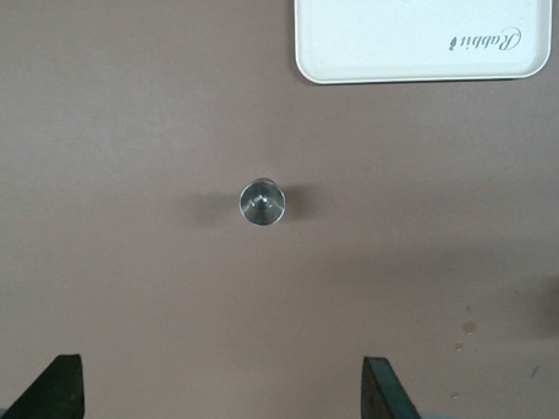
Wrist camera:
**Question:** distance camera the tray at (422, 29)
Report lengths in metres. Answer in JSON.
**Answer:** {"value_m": 0.592}

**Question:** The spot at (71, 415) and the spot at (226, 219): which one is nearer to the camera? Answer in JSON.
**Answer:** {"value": "spot at (71, 415)"}

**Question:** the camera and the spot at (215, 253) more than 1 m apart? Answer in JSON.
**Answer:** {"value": false}

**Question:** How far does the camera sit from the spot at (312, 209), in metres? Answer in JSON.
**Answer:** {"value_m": 0.615}

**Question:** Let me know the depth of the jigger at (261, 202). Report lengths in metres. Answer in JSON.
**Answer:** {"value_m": 0.597}

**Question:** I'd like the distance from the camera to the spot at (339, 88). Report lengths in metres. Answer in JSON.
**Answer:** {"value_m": 0.598}

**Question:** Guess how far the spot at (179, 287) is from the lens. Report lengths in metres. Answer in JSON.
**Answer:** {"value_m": 0.622}

